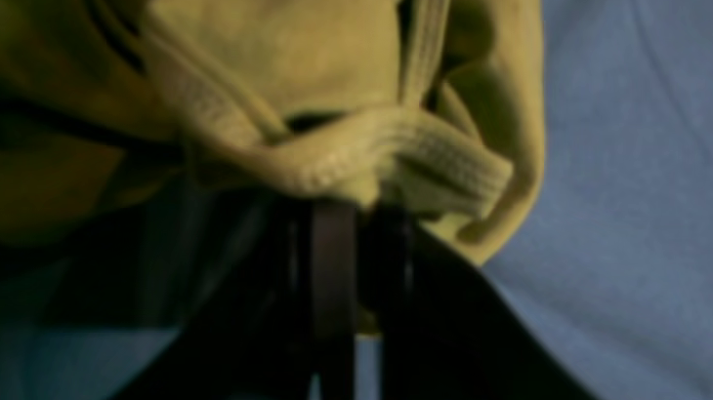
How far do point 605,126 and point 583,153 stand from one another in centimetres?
1.6

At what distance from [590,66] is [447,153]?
0.15 metres

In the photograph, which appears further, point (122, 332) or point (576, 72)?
point (576, 72)

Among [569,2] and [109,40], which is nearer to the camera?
[109,40]

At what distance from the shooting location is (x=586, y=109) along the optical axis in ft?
0.73

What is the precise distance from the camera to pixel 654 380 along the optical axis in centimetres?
19.9

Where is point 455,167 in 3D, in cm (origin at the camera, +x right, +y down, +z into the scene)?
(2.0, -0.6, 10.7)

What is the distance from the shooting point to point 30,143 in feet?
0.62

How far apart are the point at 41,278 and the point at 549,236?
18.5 centimetres

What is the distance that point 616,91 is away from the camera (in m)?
0.23

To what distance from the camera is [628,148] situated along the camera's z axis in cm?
22.0

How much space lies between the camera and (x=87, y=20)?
172 mm

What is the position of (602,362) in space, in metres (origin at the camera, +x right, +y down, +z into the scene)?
(0.093, 0.062, 0.198)

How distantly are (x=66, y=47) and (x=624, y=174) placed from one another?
208 mm

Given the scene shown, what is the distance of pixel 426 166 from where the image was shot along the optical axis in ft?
0.35

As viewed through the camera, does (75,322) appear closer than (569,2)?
Yes

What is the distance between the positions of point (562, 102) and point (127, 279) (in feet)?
0.59

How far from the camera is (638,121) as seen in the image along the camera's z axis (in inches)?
8.79

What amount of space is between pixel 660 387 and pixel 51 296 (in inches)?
8.88

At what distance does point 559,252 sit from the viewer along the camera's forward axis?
0.674 feet

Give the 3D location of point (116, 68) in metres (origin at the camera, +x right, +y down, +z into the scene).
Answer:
(-0.075, -0.041, 0.172)
